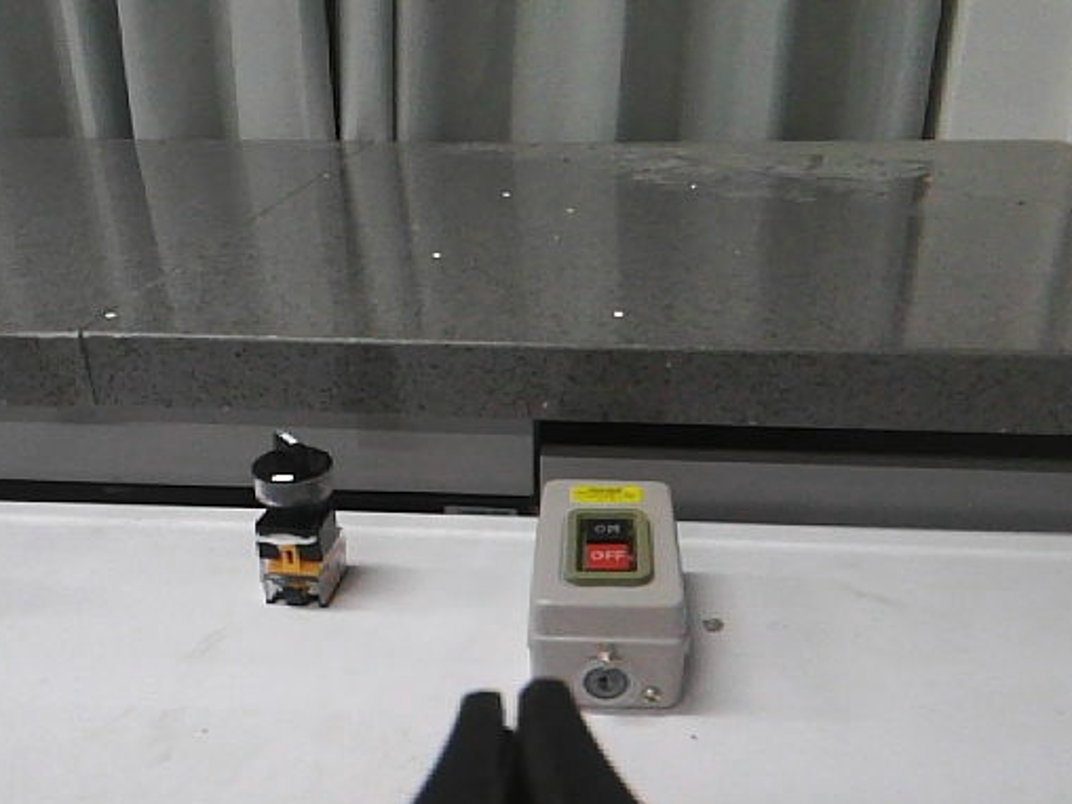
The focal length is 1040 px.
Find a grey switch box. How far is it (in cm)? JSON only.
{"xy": [613, 589], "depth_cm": 38.4}
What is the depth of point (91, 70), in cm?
108.5
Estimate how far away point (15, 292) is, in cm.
58.1
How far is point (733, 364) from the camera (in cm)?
48.0
